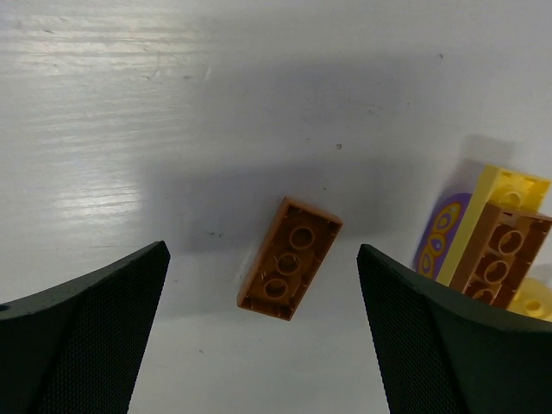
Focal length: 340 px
Prompt: For the yellow brick @ (509,191) to reach the small brown rectangular plastic brick @ (290,259), which vertical direction in the image does it need to move? Return JSON.
Response: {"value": "down"}

Prompt: Is the small brown rectangular plastic brick @ (290,259) situated to the left of the gripper? Return JSON.
Response: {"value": false}

Prompt: Does moving the gripper forward 2.5 inches result in the fingertips passing the yellow brick @ (509,191)? Return JSON.
Response: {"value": true}

Prompt: In the frame, are the gripper jaws left or right of the yellow brick @ (509,191)? Return JSON.
Response: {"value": "left"}

